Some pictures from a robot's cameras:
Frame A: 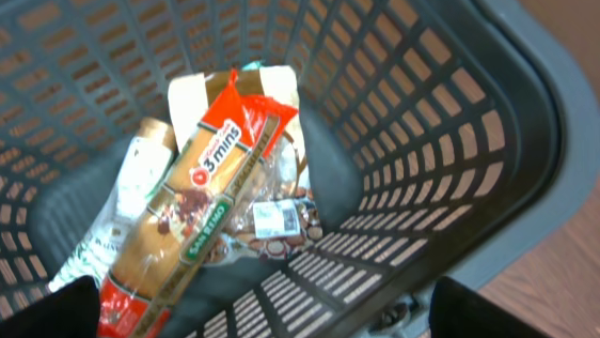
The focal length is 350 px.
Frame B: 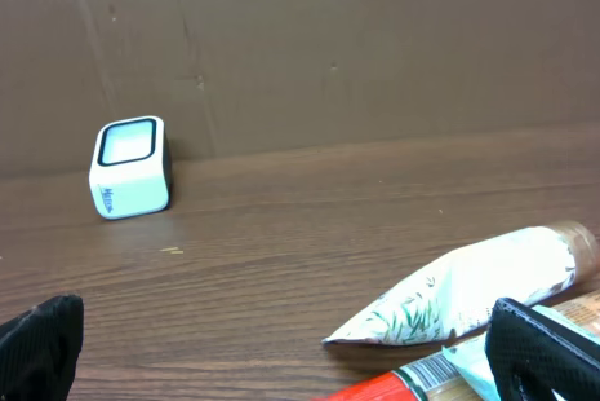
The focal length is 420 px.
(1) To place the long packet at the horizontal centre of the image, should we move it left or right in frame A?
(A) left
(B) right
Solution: B
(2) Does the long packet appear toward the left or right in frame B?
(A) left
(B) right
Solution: B
